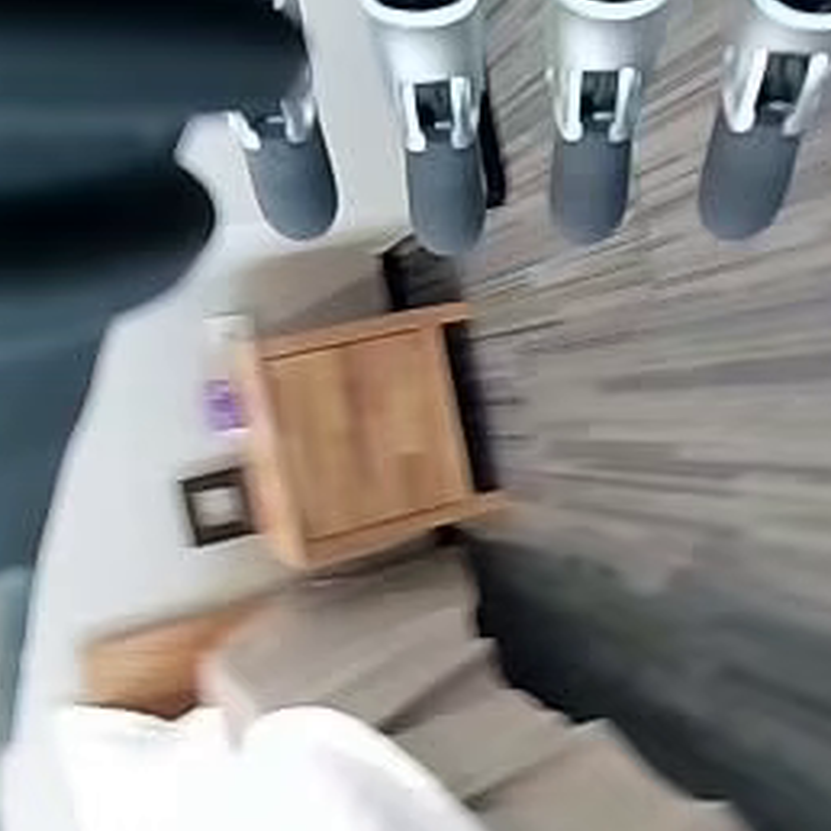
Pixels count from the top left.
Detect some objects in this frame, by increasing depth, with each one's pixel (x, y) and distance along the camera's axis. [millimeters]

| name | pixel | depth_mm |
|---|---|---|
| wooden nightstand | [355, 436] | 1619 |
| black picture frame | [217, 507] | 1813 |

